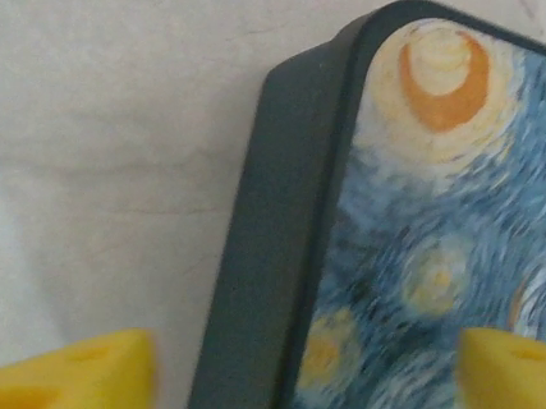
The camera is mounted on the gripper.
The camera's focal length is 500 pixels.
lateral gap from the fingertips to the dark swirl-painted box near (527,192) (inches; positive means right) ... 1.8
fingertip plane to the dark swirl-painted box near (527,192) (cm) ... 2.1
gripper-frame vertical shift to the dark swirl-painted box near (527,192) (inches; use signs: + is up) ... 0.9
